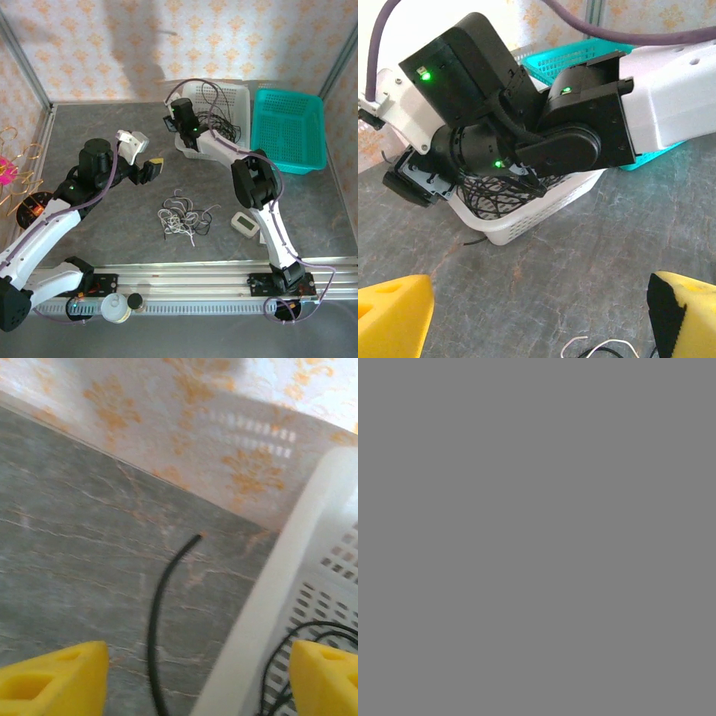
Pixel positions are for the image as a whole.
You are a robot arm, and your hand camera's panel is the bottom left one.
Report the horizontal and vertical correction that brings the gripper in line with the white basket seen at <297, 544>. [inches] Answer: 1.8 inches to the right, 0.3 inches up
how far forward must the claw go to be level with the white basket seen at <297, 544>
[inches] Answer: around 2.3 inches
